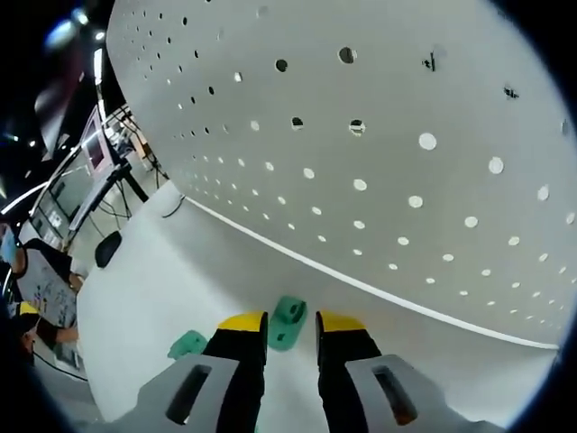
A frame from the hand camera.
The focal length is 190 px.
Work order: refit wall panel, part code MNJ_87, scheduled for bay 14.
Q: How far away does the green hook near (288,322) sit from the point where this was shot?
A: 136 mm
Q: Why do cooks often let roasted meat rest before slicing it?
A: Resting helps the meat hold on to its juices, so less runs out when it is cut.
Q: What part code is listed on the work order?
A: The part code listed is MNJ_87.
Q: Find the depth of pixel (336,158).
A: 72 mm
Q: Let me check the distance from the pegboard near (380,144) to the green hook near (288,322).
A: 136 mm
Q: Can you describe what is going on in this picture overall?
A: A gripper with yellow-tipped black fingers is reaching toward small green pieces on a white surface. A pale board full of round holes stands behind them. Off to the left is a cluttered room with equipment and what looks like a person.
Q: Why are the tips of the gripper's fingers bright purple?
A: They aren't purple; they're yellow.
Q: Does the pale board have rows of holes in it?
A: Yes, many rows of holes.
